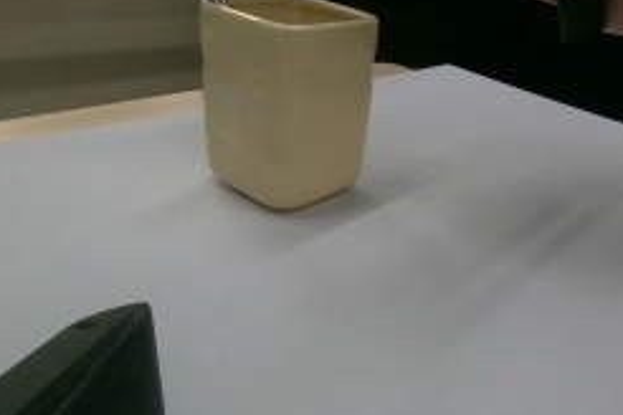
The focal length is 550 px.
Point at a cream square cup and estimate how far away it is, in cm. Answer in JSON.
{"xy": [289, 97], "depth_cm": 29.6}
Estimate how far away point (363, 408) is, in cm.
22.4
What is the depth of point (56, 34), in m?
1.31
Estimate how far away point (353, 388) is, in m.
0.23
